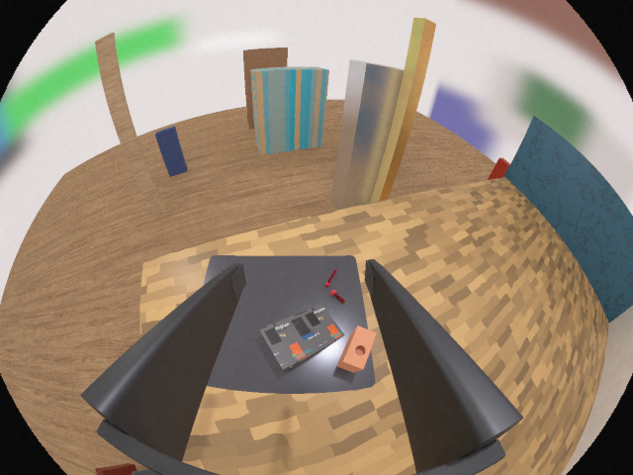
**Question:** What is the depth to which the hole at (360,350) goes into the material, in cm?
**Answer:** 1.4 cm.

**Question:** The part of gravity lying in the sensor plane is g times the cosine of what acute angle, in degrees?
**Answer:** 50 degrees.

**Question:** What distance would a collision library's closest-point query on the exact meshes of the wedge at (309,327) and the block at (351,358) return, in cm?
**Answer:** 0.8 cm.

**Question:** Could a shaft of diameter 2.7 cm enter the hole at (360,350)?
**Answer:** No.

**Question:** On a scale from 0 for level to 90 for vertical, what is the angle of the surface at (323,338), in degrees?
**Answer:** 21 degrees.

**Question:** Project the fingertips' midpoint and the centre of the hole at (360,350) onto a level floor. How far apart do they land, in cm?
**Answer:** 8.7 cm.

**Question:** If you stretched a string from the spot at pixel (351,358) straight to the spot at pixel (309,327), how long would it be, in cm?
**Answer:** 9.9 cm.

